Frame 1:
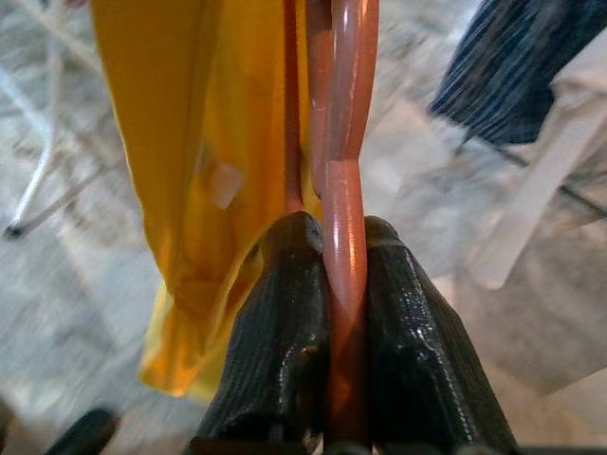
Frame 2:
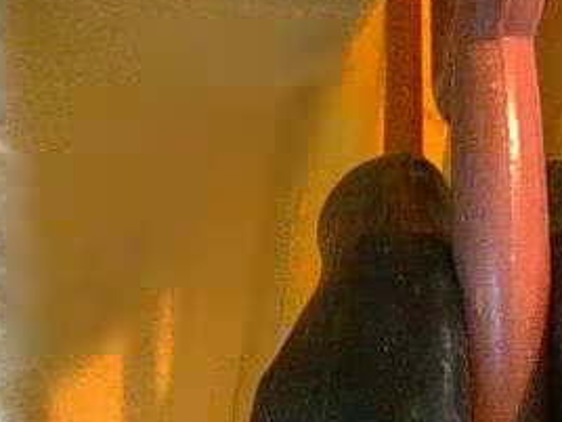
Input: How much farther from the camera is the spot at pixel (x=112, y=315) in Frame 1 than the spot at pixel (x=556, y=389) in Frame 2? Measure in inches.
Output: 28.7 inches
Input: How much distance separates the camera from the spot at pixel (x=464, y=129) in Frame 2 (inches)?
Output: ~2.8 inches
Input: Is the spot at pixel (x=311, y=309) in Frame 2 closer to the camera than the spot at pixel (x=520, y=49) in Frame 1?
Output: yes
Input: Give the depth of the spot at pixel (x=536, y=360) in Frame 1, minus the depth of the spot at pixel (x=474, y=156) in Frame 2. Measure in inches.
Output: 29.5 inches
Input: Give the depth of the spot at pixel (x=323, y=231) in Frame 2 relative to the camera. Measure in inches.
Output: ~3.2 inches
